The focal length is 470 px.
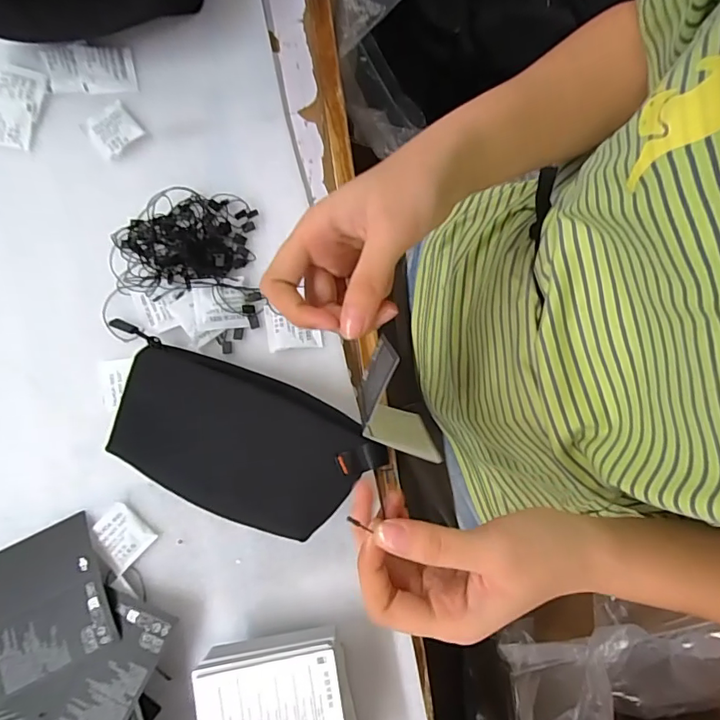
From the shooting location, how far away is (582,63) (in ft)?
0.962

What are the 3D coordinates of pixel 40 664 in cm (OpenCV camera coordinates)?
(-22.2, 21.5, 34.8)

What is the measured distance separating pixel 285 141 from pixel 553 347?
0.924ft

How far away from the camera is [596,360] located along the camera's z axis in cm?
28.4

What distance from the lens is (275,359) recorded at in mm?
390

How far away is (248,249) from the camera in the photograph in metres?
0.402

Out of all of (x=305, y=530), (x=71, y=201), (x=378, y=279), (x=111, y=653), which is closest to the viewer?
(x=378, y=279)

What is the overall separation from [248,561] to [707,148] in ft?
1.280

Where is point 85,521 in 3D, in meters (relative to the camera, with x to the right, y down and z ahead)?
(-0.209, 0.125, 0.379)

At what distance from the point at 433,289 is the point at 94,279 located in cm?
28.5

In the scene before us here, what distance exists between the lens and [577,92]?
299 mm

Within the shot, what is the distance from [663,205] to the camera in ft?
0.703

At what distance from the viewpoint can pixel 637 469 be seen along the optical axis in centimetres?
24.9

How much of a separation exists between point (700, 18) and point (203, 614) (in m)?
0.500

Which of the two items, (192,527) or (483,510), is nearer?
(192,527)

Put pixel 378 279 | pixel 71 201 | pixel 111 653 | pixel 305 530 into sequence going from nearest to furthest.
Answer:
pixel 378 279 → pixel 305 530 → pixel 111 653 → pixel 71 201

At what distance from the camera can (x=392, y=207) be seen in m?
0.236

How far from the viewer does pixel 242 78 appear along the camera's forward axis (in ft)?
1.372

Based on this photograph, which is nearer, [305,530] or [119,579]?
[305,530]

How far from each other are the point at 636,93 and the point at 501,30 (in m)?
0.597

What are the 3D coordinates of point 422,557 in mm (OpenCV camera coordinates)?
(30, 92, 216)

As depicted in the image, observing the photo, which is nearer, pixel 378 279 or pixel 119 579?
pixel 378 279

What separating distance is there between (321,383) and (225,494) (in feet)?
0.363
